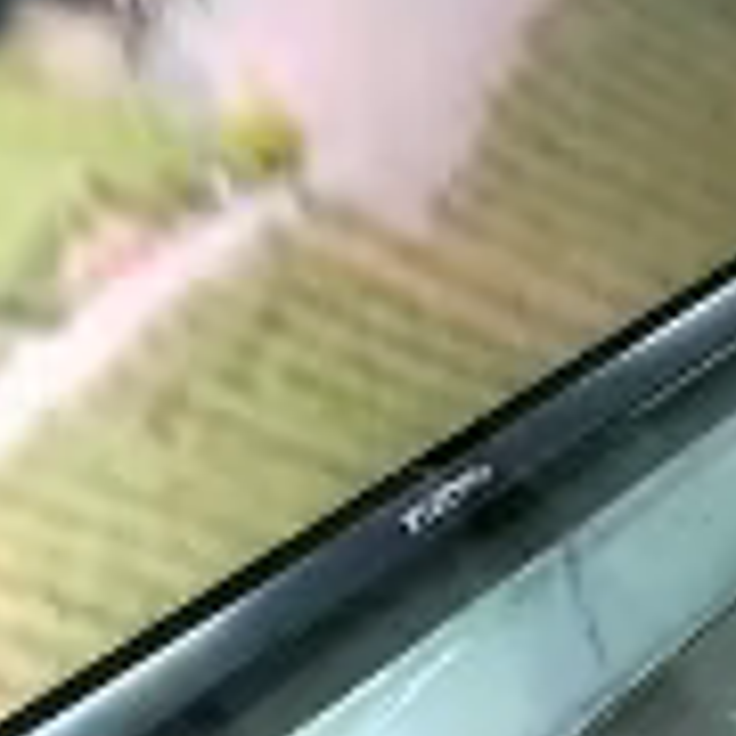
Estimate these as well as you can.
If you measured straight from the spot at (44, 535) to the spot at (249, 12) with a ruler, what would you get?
Approximately 4.6in
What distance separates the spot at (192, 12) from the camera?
Approximately 15.7in
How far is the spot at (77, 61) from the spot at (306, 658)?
Approximately 4.9in
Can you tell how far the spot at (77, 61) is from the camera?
Approximately 15.0in
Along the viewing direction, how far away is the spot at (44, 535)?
Approximately 14.3in
